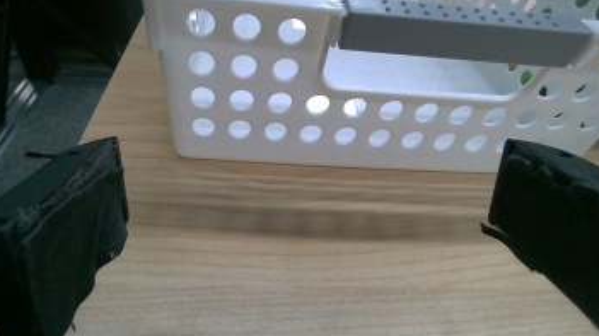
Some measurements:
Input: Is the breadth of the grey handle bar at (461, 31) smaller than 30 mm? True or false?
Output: true
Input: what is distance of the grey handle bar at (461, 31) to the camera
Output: 114 mm
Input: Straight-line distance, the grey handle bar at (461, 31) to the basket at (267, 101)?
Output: 72 mm
